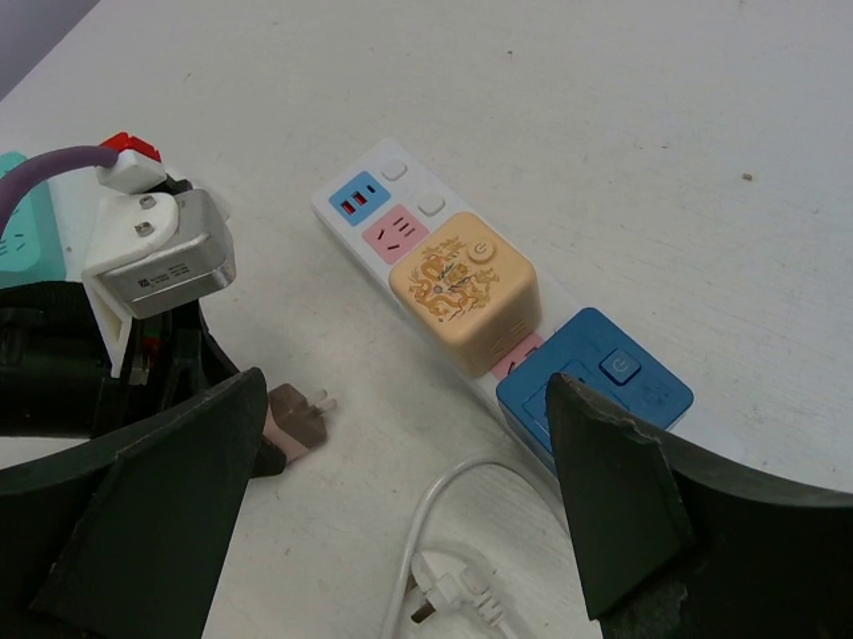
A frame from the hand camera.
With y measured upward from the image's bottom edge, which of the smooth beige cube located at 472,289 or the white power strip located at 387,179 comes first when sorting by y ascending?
the smooth beige cube

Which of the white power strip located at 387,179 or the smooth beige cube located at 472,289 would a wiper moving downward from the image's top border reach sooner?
the white power strip

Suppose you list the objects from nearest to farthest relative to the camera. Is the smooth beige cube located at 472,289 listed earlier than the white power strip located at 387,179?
yes

